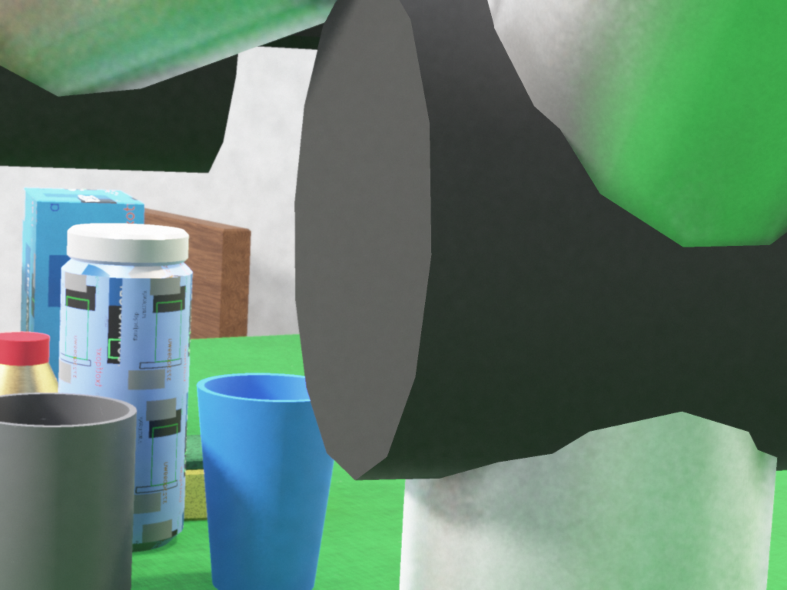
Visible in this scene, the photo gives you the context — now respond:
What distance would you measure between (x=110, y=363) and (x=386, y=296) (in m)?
0.474

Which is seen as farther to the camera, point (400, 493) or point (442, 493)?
point (400, 493)

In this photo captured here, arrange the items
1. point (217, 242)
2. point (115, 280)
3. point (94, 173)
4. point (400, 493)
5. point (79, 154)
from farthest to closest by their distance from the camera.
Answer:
point (94, 173), point (217, 242), point (400, 493), point (115, 280), point (79, 154)

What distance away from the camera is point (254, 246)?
3514mm

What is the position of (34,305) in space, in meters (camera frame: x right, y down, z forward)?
(-0.202, 0.006, 0.894)

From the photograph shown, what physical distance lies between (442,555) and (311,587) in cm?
41.6

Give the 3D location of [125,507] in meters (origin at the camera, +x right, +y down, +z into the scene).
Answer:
(-0.115, 0.091, 0.685)

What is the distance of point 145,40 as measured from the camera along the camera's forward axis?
1.173 ft

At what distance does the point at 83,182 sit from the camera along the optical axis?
3405mm

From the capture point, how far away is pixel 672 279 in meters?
0.281

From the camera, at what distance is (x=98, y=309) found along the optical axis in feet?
2.437

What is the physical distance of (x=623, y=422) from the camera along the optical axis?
0.296 m

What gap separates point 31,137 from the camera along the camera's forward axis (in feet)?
1.335

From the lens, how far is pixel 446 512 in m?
0.314

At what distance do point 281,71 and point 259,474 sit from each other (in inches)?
112.13

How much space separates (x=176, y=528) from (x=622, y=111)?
55.0cm

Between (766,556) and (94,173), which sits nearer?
(766,556)
